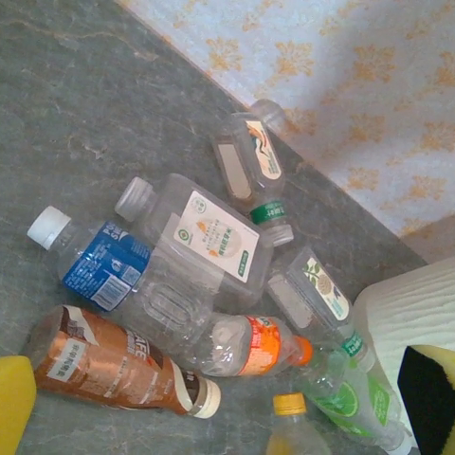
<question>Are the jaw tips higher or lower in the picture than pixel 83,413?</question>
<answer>higher</answer>
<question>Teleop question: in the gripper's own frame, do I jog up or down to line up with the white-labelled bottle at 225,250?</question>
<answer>down</answer>
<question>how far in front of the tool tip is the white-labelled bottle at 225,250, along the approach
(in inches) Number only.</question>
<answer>10</answer>
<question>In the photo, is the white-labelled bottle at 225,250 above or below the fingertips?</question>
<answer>above</answer>
